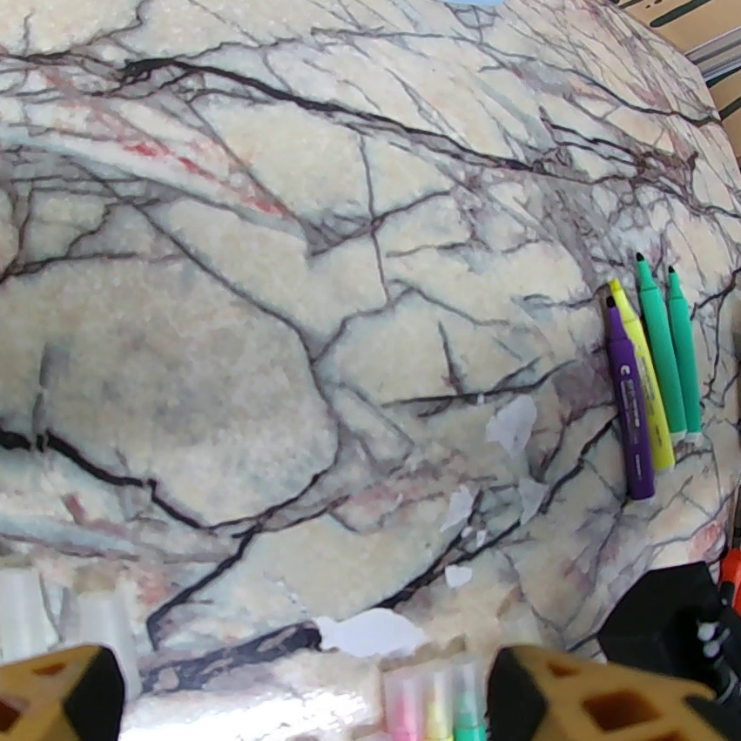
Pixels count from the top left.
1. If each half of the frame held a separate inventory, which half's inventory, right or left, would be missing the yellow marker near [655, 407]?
left
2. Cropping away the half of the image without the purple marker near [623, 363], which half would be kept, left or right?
right
